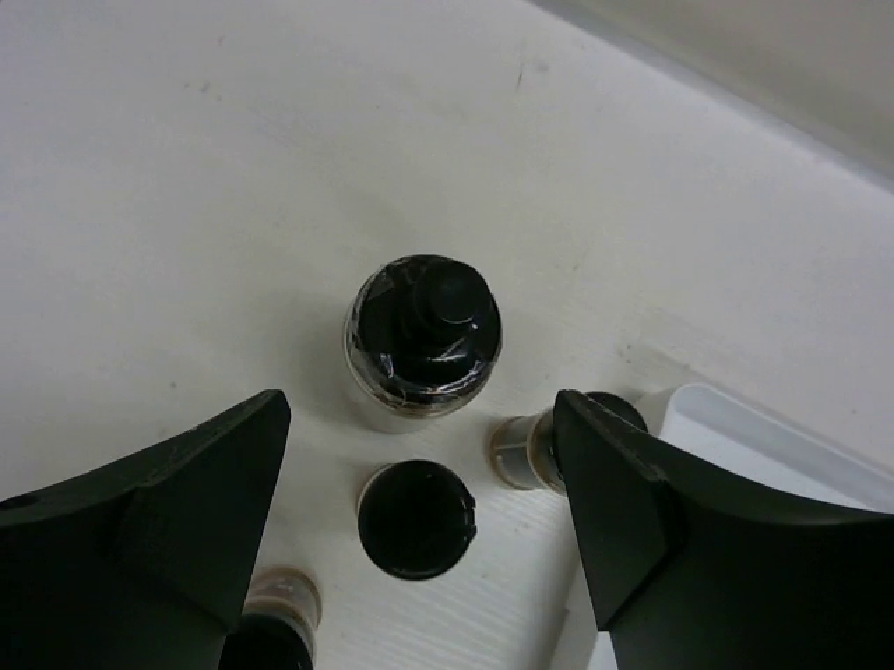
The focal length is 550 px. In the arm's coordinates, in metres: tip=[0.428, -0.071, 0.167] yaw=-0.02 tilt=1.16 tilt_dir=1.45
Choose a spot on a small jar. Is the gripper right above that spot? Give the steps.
Small jar: at (416, 519)
Spot straight below the gripper: (369, 448)
Gap right in the picture ≈ 0.008 m
Gap up in the picture ≈ -0.033 m
Picture right, in the arm's axes = (cos(yaw), sin(yaw)) = (cos(-0.02), sin(-0.02)) = (1.000, -0.020)
Picture up, in the arm's axes = (-sin(yaw), cos(yaw)) = (0.020, 1.000)
Move = gap right × picture right + gap up × picture up = 0.008 × (1.000, -0.020) + (-0.033) × (0.020, 1.000) = (0.007, -0.033) m
Target = tip + move = (0.428, -0.071) + (0.007, -0.033) = (0.435, -0.104) m
Length of the move = √(0.007² + (-0.033)²) = 0.034 m
Lined up (within 0.02 m)? 0.034 ≥ 0.02, so no
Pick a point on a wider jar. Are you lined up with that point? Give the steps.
Wider jar: at (425, 330)
Spot straight below the gripper: (369, 448)
Gap right in the picture ≈ 0.005 m
Gap up in the picture ≈ 0.028 m
Picture right, in the arm's axes = (cos(yaw), sin(yaw)) = (cos(-0.02), sin(-0.02)) = (1.000, -0.020)
Picture up, in the arm's axes = (-sin(yaw), cos(yaw)) = (0.020, 1.000)
Move = gap right × picture right + gap up × picture up = 0.005 × (1.000, -0.020) + 0.028 × (0.020, 1.000) = (0.006, 0.028) m
Target = tip + move = (0.428, -0.071) + (0.006, 0.028) = (0.434, -0.043) m
Length of the move = √(0.006² + 0.028²) = 0.029 m
Lined up (within 0.02 m)? 0.029 ≥ 0.02, so no
